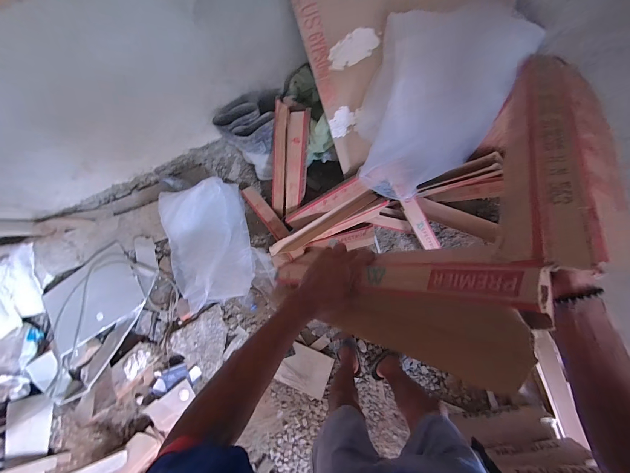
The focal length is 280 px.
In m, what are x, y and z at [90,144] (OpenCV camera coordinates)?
(-0.895, -0.367, 1.123)

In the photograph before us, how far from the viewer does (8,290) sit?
4.461ft

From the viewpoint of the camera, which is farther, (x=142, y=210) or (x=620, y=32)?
(x=142, y=210)

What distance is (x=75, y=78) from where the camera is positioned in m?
0.881

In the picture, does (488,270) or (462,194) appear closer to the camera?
(488,270)

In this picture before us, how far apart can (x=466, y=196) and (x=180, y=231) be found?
48.58 inches

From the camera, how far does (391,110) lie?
847 millimetres

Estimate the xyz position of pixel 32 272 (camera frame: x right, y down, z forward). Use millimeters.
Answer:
(-1448, 184, 1444)

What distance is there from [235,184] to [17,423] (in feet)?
5.106

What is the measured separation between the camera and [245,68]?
0.981 meters

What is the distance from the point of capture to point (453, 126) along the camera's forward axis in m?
0.922

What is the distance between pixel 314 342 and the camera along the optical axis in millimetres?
1260

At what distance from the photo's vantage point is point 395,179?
106.5cm

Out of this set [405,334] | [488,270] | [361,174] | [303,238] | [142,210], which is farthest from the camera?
[142,210]

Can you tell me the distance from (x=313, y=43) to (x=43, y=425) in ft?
6.903

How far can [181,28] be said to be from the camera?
0.798 metres

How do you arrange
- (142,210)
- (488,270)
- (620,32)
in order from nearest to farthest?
(488,270) < (620,32) < (142,210)

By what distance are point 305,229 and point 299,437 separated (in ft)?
2.977

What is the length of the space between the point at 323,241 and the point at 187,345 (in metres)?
0.791

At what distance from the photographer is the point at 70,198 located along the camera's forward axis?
1.378m

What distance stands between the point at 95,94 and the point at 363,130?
3.048ft

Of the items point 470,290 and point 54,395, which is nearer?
point 470,290

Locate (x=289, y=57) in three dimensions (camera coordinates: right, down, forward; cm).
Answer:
(-8.9, -62.7, 98.7)
